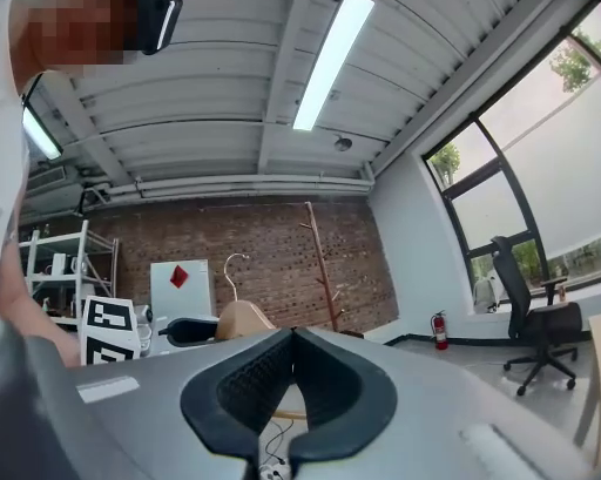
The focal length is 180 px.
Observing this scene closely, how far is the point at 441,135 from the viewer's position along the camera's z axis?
177.2 cm

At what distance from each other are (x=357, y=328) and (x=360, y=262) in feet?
3.165

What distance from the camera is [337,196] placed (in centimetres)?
290.1

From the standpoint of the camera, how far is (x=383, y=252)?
282.3 cm

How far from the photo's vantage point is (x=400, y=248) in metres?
2.531

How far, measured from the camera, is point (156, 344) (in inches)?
6.33

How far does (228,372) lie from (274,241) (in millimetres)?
2282

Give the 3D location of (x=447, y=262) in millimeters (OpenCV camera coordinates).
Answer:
(1836, 277, 1845)

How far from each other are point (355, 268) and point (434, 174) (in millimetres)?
1782

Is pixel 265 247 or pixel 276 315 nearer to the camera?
pixel 276 315

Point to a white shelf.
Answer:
[54,277]

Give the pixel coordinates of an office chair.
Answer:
(538, 322)

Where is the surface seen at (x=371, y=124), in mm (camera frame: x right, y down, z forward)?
(919, -1473, 1959)

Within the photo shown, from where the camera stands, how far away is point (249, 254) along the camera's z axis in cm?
216.6

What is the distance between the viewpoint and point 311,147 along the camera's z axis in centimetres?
223.8

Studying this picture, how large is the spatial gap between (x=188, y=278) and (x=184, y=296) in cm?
15.2

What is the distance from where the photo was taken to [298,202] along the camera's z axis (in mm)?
2630

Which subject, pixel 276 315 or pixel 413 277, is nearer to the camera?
pixel 276 315

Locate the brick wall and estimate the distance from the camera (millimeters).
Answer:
(297, 262), 2324 millimeters
